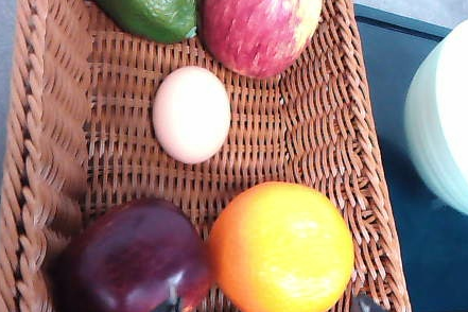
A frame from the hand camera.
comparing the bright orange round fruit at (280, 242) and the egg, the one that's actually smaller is the egg.
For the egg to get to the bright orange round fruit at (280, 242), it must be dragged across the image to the right.
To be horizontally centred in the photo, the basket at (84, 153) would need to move right.
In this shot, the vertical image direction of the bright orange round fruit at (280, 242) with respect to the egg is down.
